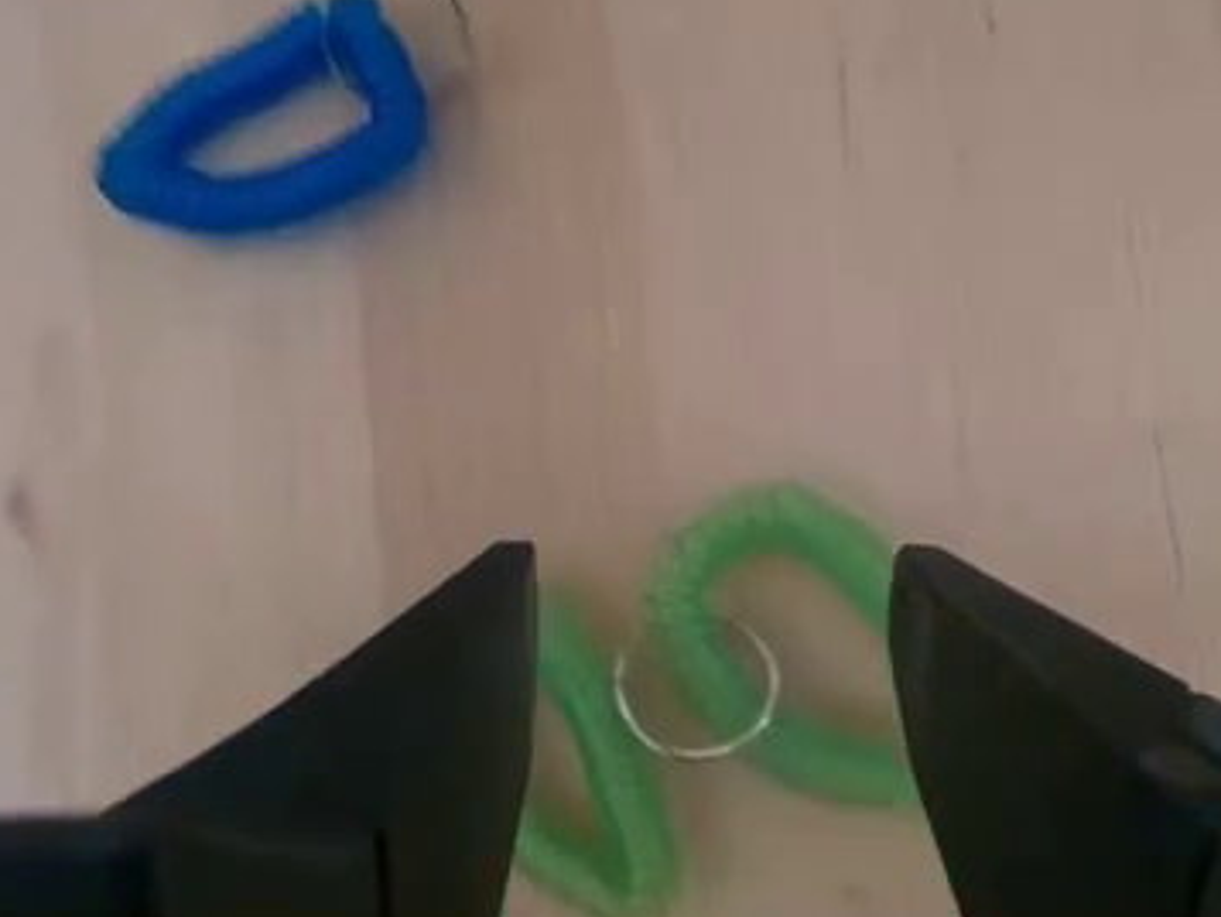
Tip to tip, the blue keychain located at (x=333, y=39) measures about 52 mm.
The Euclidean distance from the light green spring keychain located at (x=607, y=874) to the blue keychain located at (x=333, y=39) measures 140 mm.
